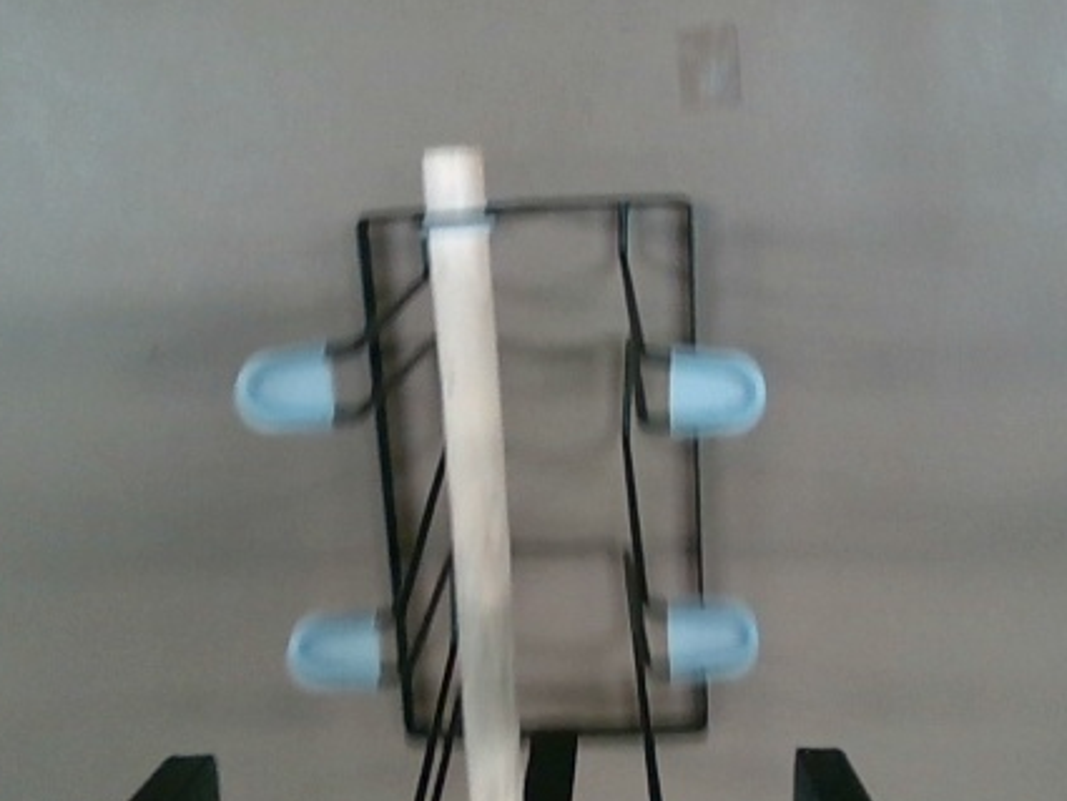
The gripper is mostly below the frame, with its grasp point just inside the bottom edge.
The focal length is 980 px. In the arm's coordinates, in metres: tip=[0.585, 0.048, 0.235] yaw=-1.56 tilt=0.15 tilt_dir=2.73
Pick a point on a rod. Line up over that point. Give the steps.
Rod: pixel (478, 591)
Where the gripper would land: (583, 426)
Error right in the image ≈ -0.015 m
Error up in the image ≈ 0.006 m (measured parallel to the ground, though from here the point appears below the landing spot)
Image right, in the arm's axes = (cos(yaw), sin(yaw)) = (cos(-1.56), sin(-1.56)) = (0.011, -1.000)
Image up, in the arm's axes = (-sin(yaw), cos(yaw)) = (1.000, 0.011)
Move = error right × image right + error up × image up = -0.015 × (0.011, -1.000) + 0.006 × (1.000, 0.011) = (0.006, 0.015) m
Goal = tip + move = (0.585, 0.048) + (0.006, 0.015) = (0.591, 0.063) m
Distance to move = √(0.006² + 0.015²) = 0.016 m
Lined up before the move (within 0.02 m)? 0.016 < 0.02, so yes
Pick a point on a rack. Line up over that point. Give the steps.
Rack: pixel (528, 468)
Where the gripper would land: (583, 426)
Error right in the image ≈ -0.023 m
Error up in the image ≈ -0.018 m
Image right, in the arm's axes = (cos(yaw), sin(yaw)) = (cos(-1.56), sin(-1.56)) = (0.011, -1.000)
Image up, in the arm's axes = (-sin(yaw), cos(yaw)) = (1.000, 0.011)
Move = error right × image right + error up × image up = -0.023 × (0.011, -1.000) + (-0.018) × (1.000, 0.011) = (-0.018, 0.023) m
Goal = tip + move = (0.585, 0.048) + (-0.018, 0.023) = (0.567, 0.071) m
Distance to move = √((-0.018)² + 0.023²) = 0.029 m
Lined up before the move (within 0.02 m)? 0.029 ≥ 0.02, so no
